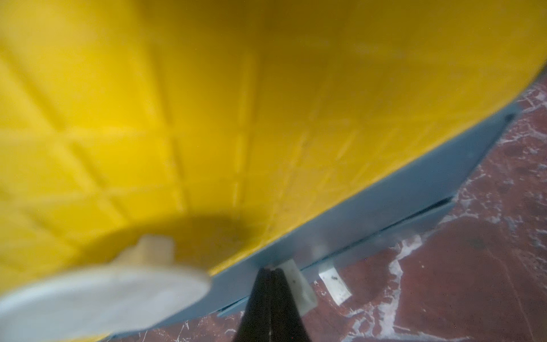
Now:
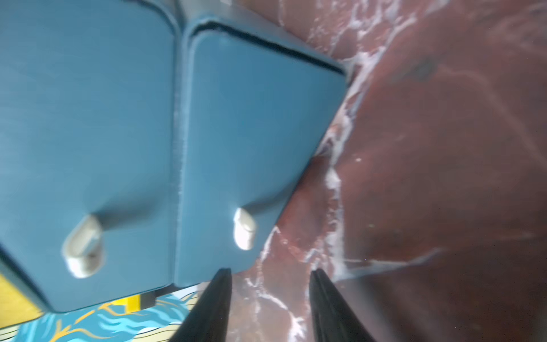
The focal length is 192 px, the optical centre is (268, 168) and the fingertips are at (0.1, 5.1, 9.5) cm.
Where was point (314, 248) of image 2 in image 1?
[362, 309]
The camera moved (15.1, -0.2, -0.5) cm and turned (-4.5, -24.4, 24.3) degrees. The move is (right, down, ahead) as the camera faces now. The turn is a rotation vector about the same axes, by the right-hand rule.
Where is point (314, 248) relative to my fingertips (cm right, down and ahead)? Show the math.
Same point in image 1: (362, 309)
Lens distortion: small
With the camera's turn undone = (362, 309) rotated by (4.5, 24.4, -24.3) degrees = (570, 256)
Shift in x = 570 − 314 = 256 px
Pixels from centre = 570 − 268 = 302 px
Depth = (focal length × move right − pixels from centre × move ahead) ÷ shift = (192 × 15.1 − 302 × (-0.5)) ÷ 256 = (2899.2 − (-151)) ÷ 256 = 3050.2 ÷ 256 = 11.9 cm
Right of the camera ≈ 2.8 cm
Down from the camera ≈ 4.6 cm
From the fingertips = (right, down, depth) − fingertips = (2.8, 4.6, 11.9) − (0.1, 5.1, 9.5) = (2.7, -0.5, 2.4) cm
Between the fingers? no
